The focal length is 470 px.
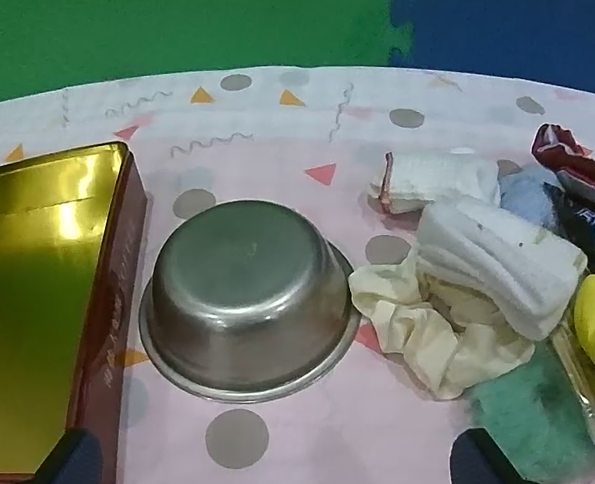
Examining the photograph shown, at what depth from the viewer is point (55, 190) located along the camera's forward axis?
332 millimetres

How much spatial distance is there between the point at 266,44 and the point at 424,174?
0.872ft

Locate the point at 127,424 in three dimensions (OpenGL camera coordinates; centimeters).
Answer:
(-8.9, -9.3, -22.1)

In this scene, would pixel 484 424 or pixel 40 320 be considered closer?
pixel 484 424

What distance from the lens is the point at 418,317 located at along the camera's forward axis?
225mm

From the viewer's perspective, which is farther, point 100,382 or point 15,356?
point 15,356

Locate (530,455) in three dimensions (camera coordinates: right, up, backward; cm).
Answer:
(10.7, -9.2, -17.8)

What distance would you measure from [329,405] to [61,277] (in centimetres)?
19.6

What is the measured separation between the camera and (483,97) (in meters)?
0.427

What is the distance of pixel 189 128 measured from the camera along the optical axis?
15.90 inches

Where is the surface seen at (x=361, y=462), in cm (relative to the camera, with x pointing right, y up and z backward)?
(3.1, -10.2, -20.4)

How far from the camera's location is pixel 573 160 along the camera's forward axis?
274 millimetres

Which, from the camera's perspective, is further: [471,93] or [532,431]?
[471,93]

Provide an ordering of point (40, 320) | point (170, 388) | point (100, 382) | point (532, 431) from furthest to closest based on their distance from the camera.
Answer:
1. point (40, 320)
2. point (170, 388)
3. point (100, 382)
4. point (532, 431)

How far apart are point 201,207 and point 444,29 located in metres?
0.319

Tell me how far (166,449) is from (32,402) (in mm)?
89

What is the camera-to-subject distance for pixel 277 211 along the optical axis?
266mm

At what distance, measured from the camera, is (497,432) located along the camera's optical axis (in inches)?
7.43

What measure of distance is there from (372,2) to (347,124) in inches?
6.04

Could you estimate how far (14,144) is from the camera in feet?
1.379

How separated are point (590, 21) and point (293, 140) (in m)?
0.360

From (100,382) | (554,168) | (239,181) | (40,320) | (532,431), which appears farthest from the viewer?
(239,181)

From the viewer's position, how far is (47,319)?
0.267 metres
